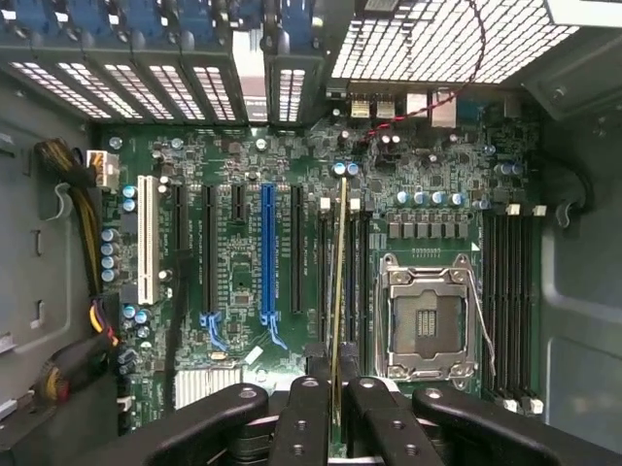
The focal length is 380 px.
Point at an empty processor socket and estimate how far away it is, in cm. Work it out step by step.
Location: (427, 316)
Edge pixels: (425, 267), (425, 380)
Apparent span = 380 − 267 = 113 px
Actual span ≈ 8.3 cm
Distance = focal length × actual span / apparent span = 380 × 8.3 / 113 = 27.9 cm
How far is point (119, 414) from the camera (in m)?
0.261
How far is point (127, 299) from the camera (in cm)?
26.3
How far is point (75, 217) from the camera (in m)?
0.244
